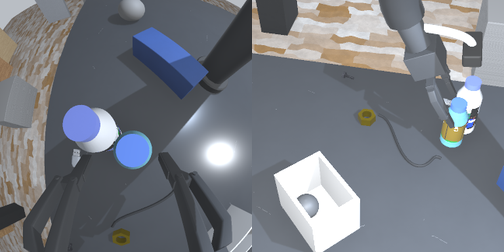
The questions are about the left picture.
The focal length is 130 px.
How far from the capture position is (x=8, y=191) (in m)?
1.00

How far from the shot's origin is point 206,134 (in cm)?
20.8

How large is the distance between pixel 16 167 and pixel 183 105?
1767 mm

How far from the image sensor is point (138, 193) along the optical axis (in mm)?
197

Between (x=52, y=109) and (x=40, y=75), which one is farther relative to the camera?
(x=40, y=75)

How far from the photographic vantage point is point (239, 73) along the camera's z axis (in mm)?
228

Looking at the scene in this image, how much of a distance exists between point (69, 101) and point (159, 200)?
254 mm

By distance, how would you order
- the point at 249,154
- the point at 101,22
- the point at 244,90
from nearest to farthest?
the point at 249,154, the point at 244,90, the point at 101,22

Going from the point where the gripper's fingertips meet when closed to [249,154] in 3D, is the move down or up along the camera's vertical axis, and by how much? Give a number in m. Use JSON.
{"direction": "down", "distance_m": 0.032}

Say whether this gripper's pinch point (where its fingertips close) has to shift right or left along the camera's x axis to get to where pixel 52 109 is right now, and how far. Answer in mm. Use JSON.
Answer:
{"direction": "left", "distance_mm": 154}

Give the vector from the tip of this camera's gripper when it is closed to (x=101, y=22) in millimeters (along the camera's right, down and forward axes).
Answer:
(-68, -341, 142)

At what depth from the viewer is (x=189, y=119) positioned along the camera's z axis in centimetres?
21.5

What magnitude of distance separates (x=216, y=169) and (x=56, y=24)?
264.4 centimetres

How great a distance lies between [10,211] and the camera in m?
0.75

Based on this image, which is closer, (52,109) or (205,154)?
(205,154)

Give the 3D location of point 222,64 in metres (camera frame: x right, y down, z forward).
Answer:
(0.166, -0.105, 0.153)

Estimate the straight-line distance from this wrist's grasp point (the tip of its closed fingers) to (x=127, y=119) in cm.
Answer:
9.9

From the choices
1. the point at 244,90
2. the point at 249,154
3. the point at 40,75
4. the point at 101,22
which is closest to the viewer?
the point at 249,154

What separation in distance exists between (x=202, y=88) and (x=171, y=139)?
133mm

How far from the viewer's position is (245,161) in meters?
0.19

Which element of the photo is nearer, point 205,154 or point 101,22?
point 205,154

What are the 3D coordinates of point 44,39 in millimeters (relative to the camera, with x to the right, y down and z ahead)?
(-1313, -1420, 1393)

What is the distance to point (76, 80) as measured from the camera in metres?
0.24

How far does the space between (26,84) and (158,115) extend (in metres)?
1.43

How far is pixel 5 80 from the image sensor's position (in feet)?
2.71

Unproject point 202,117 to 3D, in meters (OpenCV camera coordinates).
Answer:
(0.150, -0.017, 0.214)

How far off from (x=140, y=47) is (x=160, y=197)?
27.7 centimetres
